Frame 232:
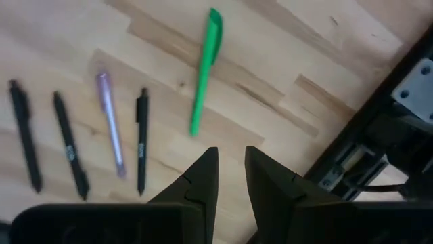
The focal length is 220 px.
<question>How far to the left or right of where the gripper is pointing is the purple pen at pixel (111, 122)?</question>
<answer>128mm to the left</answer>
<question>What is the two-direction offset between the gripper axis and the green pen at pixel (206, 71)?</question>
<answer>21mm to the left / 23mm up</answer>
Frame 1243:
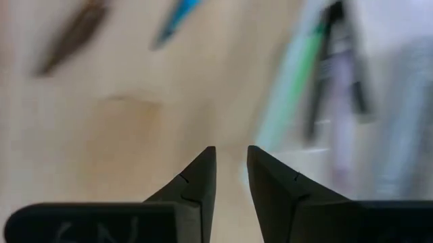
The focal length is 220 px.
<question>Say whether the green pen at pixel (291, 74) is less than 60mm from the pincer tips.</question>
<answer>No</answer>
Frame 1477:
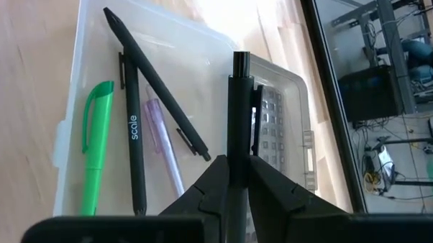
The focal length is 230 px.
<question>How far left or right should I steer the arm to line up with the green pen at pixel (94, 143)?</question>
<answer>96mm to the left</answer>
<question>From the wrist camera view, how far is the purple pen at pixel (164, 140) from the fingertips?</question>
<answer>108mm</answer>
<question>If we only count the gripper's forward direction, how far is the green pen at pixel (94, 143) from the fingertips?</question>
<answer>48mm</answer>
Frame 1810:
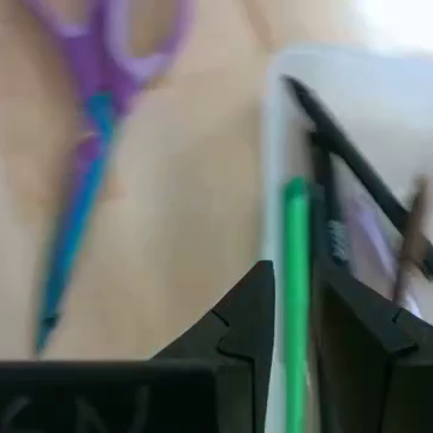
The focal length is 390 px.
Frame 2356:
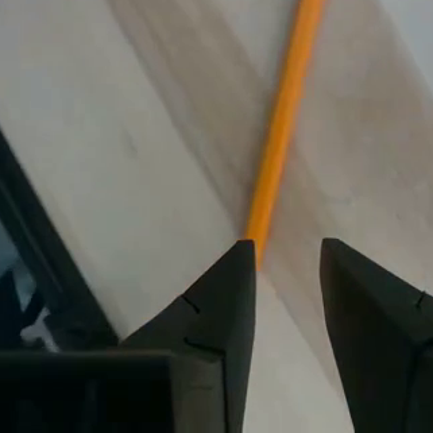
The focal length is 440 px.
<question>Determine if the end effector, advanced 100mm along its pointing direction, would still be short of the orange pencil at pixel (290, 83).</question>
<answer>No</answer>
